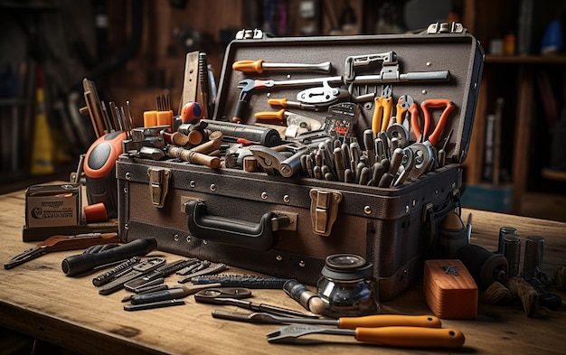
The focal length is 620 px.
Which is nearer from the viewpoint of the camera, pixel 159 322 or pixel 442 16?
pixel 159 322

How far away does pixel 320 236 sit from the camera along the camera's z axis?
4.26 feet

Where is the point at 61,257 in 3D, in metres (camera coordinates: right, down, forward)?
(-0.53, 0.19, 1.48)

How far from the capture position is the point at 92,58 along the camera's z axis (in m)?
4.39

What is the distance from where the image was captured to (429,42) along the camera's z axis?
1660mm

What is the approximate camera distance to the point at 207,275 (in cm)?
137

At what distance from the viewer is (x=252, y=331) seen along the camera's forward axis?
110cm

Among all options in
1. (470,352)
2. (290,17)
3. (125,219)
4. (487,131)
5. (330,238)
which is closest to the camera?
(470,352)

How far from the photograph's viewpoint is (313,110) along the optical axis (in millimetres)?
1781

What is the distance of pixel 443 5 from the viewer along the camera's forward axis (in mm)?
3551

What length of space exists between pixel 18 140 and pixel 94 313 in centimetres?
336

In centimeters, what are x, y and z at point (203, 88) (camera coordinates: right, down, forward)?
(-24, -27, 187)

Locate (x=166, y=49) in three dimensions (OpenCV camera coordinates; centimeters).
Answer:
(-79, -88, 420)

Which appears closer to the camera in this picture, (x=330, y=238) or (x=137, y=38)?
(x=330, y=238)

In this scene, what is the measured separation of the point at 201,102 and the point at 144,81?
2578mm

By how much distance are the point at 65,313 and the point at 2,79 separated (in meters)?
3.27

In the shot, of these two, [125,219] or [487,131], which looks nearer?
[125,219]

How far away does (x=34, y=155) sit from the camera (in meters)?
4.17

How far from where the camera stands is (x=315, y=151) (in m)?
1.32

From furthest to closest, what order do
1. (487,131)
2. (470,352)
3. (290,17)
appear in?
(290,17) → (487,131) → (470,352)

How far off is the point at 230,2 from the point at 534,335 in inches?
134

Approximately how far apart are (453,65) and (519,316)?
71 centimetres

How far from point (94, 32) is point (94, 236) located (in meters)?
3.24
